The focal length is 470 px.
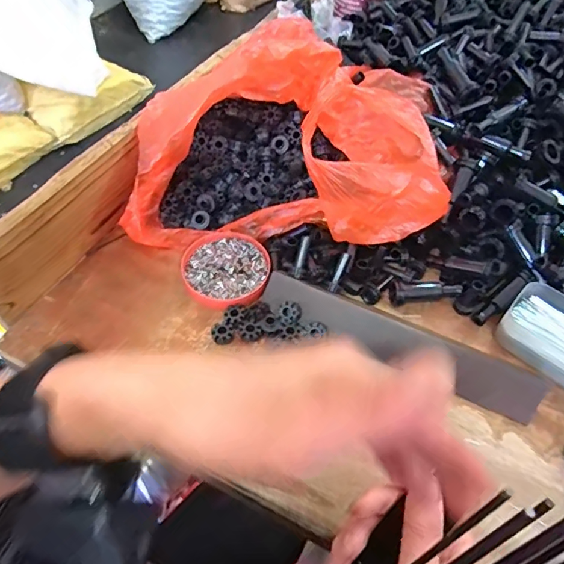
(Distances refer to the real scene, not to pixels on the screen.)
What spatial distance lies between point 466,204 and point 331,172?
14.6 centimetres

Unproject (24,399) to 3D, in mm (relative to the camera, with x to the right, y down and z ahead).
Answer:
(-107, 49, 197)

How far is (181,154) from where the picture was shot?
0.454 metres

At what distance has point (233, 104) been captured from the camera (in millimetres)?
513

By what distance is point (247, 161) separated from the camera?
1.604 feet

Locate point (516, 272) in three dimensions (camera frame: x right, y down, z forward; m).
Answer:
(0.220, -0.008, 0.437)

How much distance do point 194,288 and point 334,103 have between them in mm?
220

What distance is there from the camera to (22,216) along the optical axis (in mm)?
369

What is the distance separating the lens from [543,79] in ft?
1.606

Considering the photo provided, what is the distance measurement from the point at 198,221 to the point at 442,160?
9.77 inches

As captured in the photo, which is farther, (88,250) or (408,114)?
(88,250)

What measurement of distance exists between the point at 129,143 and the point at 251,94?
0.426 ft

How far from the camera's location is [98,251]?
46.3 cm

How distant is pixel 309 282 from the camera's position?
0.429 meters

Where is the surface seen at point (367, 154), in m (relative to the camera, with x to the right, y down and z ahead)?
(0.078, -0.117, 0.430)

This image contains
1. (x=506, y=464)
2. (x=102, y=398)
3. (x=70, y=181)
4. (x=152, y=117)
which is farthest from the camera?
(x=152, y=117)

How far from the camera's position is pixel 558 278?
0.423 metres

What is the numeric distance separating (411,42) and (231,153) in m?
0.245

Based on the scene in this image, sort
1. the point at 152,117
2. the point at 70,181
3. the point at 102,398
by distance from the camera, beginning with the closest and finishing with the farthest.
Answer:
the point at 102,398 → the point at 70,181 → the point at 152,117

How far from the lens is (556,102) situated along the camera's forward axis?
45.6 centimetres

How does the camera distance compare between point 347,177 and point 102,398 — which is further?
point 347,177

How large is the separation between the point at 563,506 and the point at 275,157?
15.26 inches

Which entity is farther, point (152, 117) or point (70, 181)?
point (152, 117)
